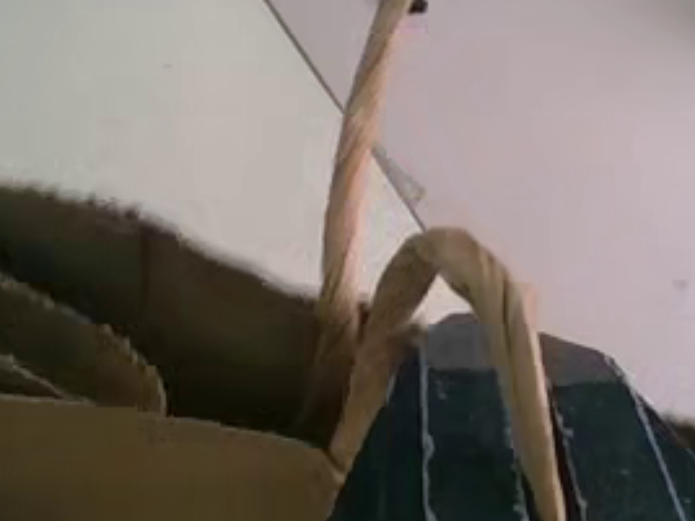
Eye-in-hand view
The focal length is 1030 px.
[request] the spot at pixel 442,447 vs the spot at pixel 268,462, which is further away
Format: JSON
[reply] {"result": "spot at pixel 268,462"}
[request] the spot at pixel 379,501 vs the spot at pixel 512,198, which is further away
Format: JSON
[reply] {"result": "spot at pixel 512,198"}
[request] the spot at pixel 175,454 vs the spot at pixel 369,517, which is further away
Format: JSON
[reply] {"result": "spot at pixel 175,454"}
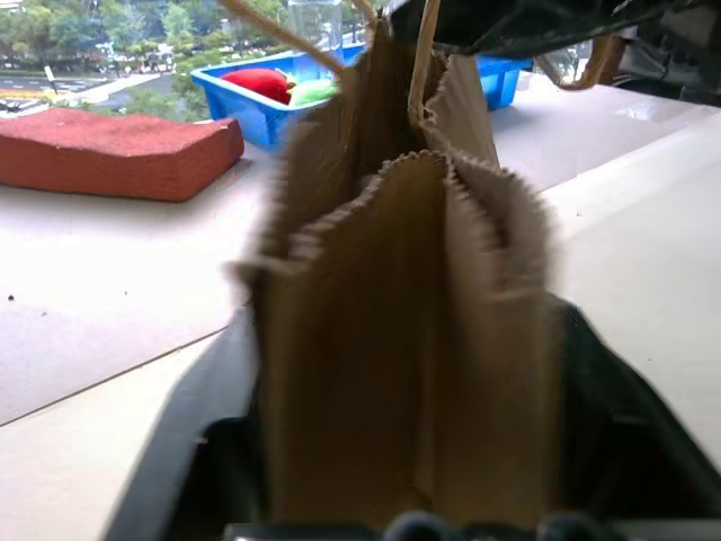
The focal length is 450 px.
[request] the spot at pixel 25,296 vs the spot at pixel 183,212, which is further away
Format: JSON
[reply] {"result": "spot at pixel 183,212"}
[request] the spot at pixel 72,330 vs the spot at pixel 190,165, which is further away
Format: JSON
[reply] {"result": "spot at pixel 190,165"}
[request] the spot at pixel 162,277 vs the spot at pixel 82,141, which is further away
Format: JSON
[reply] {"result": "spot at pixel 82,141"}
